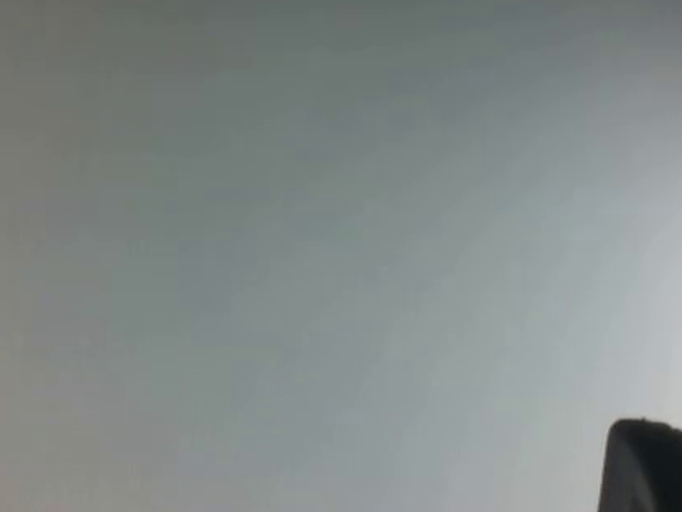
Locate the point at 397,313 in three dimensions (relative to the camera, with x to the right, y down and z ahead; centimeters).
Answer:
(4.4, 4.5, 77.5)

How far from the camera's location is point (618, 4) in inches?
37.08

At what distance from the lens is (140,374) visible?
0.687m

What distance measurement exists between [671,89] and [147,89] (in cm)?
48.7

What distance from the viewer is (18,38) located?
2.354 feet

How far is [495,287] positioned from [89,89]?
0.352 metres

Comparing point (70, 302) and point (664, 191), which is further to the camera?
point (664, 191)

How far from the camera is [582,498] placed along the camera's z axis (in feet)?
2.619

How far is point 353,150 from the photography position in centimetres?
79.7

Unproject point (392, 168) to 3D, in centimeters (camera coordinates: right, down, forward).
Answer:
(4.2, -7.0, 80.7)

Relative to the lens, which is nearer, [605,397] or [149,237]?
[149,237]

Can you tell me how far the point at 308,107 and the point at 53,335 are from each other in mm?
269

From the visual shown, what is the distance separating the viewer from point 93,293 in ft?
2.259

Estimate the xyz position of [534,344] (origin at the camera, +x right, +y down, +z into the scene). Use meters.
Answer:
(0.157, 0.073, 0.817)

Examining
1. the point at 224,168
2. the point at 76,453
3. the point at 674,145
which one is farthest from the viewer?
the point at 674,145

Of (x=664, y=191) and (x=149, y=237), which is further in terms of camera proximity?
(x=664, y=191)

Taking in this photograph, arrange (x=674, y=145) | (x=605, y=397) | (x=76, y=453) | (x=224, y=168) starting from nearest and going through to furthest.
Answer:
1. (x=76, y=453)
2. (x=224, y=168)
3. (x=605, y=397)
4. (x=674, y=145)

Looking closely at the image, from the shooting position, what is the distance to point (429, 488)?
74.9cm

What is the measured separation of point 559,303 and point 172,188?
0.334 m

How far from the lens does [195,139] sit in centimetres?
74.8

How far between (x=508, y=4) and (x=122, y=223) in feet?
1.330

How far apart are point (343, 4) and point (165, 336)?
0.320m

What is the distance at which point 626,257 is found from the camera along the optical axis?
87.4 centimetres
